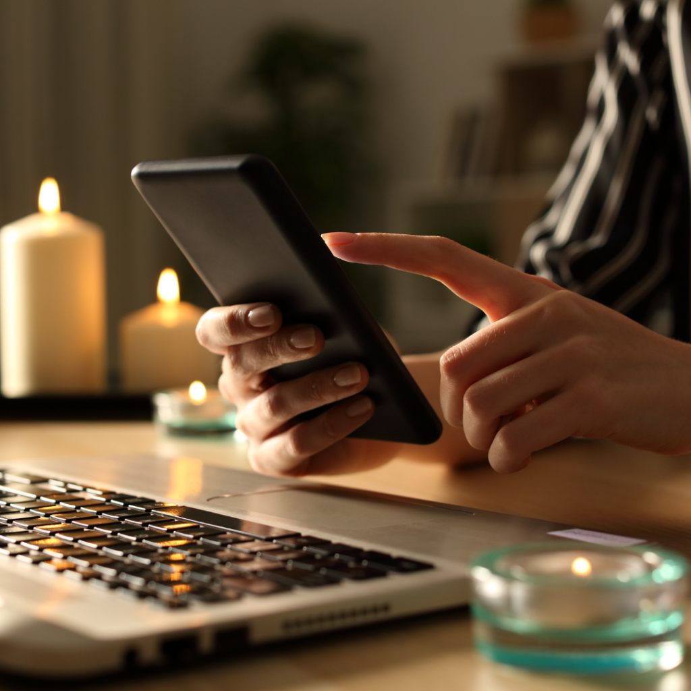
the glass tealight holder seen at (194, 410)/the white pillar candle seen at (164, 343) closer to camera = The glass tealight holder
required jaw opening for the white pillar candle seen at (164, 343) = 8.1 centimeters
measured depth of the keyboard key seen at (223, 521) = 58.7 centimeters
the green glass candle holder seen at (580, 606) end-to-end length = 7.4 centimeters
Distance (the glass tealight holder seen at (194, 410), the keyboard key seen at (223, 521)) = 37.7 centimeters
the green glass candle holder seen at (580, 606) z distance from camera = 46.9 centimeters
